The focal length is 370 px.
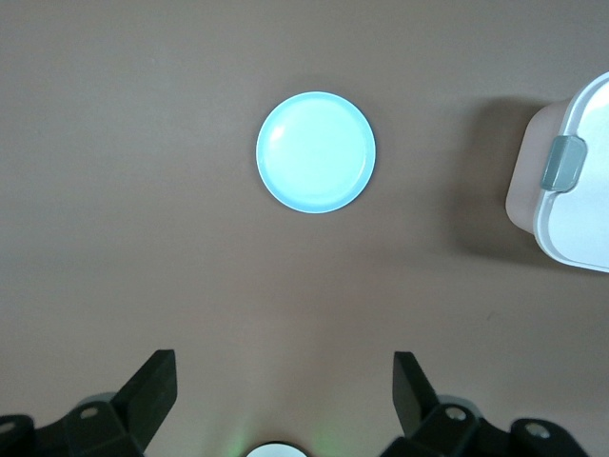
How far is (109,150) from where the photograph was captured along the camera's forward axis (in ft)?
1.97

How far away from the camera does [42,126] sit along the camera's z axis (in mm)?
596

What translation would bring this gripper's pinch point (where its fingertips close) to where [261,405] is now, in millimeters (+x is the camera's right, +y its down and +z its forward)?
(-78, 265, 533)

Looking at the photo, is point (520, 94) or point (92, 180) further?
point (92, 180)

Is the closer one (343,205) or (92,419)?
(92,419)

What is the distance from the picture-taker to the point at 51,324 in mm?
673

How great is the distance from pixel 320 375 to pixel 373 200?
336 millimetres

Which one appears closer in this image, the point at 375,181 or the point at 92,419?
the point at 92,419

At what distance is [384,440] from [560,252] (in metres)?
0.48

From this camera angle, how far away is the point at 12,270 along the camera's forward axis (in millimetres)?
652

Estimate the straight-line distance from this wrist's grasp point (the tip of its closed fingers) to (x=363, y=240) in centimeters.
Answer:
47.2

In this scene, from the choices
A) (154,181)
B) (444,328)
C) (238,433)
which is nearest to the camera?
(154,181)

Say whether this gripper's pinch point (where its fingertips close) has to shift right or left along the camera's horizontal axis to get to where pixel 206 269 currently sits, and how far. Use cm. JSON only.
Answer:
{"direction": "left", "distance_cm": 16.6}

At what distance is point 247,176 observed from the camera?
60.4 centimetres

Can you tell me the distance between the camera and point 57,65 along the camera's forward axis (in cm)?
57.5

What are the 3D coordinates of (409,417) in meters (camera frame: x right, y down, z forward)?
(0.036, 0.065, 0.129)

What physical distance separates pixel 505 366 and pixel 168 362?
692mm

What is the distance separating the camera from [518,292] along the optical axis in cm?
63.3

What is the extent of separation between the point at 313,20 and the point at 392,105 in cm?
17.4

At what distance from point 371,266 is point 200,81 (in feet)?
1.34

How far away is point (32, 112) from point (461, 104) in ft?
2.25

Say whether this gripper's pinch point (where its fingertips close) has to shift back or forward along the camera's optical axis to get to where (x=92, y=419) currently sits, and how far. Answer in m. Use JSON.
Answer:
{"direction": "back", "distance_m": 0.063}

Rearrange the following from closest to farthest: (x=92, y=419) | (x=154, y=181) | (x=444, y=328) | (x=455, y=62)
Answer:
(x=92, y=419) < (x=455, y=62) < (x=154, y=181) < (x=444, y=328)

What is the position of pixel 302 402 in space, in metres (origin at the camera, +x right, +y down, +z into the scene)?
(-0.010, 0.320, 0.693)

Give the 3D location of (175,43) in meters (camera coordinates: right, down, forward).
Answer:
(-0.203, -0.291, 0.563)

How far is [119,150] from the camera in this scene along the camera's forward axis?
601 millimetres

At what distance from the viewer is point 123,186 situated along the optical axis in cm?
61.4
